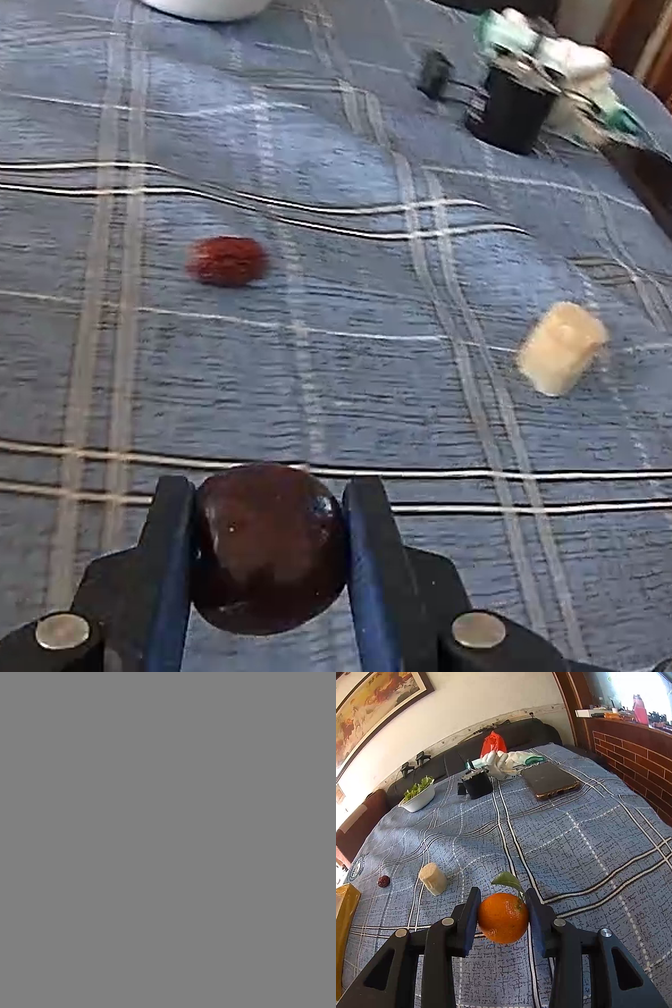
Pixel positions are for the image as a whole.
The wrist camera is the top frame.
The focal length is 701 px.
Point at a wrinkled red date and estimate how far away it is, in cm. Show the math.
Pixel: (227, 263)
Edge pixels: (187, 258), (268, 265)
Apparent size = √((268 − 187)² + (265 − 258)²) = 81 px
Actual size ≈ 3.4 cm
Distance = focal length × actual size ÷ apparent size = 701 × 3.4 ÷ 81 = 29.4 cm
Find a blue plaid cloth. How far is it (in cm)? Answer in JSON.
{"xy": [70, 345], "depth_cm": 24.9}
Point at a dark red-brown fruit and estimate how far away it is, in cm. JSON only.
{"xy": [268, 556], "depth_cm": 10.7}
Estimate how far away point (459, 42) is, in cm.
60.0
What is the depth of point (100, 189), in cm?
31.6
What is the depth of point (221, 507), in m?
0.112
